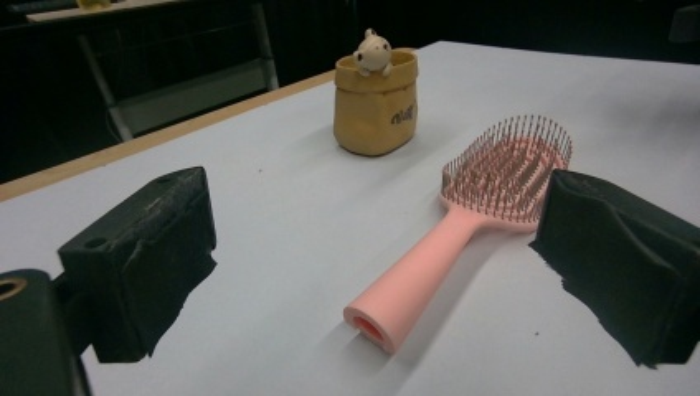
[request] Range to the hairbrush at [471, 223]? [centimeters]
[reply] 21.7 cm
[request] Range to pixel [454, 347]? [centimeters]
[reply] 17.5 cm
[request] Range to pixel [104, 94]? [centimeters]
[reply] 139.0 cm
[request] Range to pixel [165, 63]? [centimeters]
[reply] 160.2 cm
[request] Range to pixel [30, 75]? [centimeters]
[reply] 124.9 cm
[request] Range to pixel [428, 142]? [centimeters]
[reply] 35.5 cm
